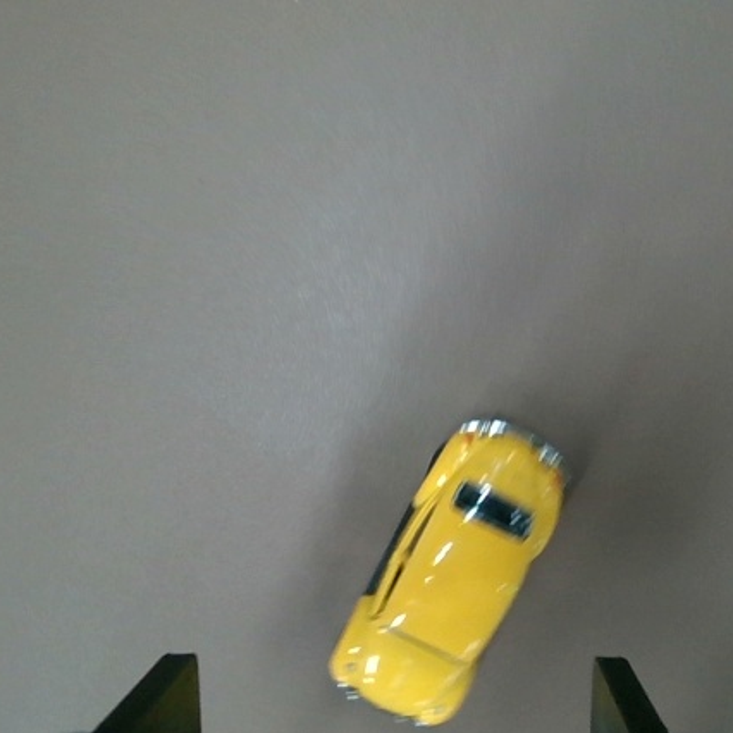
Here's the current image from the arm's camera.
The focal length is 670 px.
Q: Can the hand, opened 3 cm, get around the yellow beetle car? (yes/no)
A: No.
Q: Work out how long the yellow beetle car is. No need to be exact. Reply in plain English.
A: It measures roughly 10 cm.
